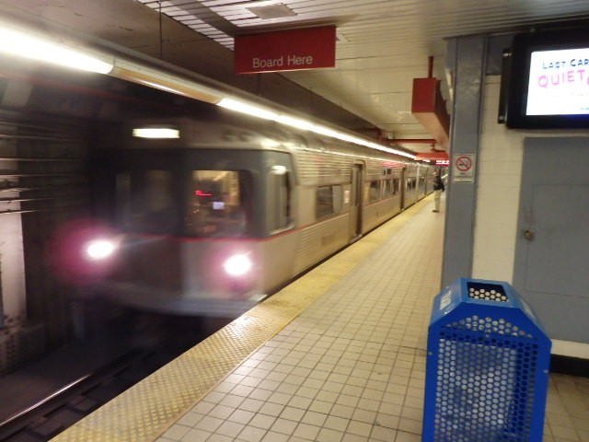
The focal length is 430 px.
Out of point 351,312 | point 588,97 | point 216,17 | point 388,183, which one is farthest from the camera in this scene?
point 388,183

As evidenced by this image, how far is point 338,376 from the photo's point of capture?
3555 mm

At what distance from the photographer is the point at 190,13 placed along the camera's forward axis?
3.75m

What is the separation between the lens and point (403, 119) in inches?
438

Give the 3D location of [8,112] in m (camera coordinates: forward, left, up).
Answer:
(5.25, 3.52, 1.33)

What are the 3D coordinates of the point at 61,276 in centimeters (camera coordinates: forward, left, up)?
(655, 358, -85)

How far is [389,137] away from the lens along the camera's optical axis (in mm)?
15898

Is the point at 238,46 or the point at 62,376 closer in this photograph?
the point at 238,46

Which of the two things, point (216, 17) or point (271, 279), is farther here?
point (271, 279)

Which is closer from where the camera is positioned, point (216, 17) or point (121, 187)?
point (216, 17)

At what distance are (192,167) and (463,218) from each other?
9.68 ft

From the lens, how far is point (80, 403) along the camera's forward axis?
452 centimetres

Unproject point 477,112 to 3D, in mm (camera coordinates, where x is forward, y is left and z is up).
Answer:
(3791, -1622, 960)

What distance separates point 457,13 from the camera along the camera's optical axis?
3391 mm

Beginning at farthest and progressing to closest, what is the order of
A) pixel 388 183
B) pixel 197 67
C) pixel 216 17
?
pixel 388 183 → pixel 197 67 → pixel 216 17

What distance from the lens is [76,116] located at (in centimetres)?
616

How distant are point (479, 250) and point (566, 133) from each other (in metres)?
1.19

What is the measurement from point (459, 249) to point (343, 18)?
2317 millimetres

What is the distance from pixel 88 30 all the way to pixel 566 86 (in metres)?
4.80

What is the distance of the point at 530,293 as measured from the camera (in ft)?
12.2

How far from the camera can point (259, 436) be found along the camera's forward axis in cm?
277

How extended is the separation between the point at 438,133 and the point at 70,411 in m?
6.87

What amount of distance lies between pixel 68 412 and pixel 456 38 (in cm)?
527
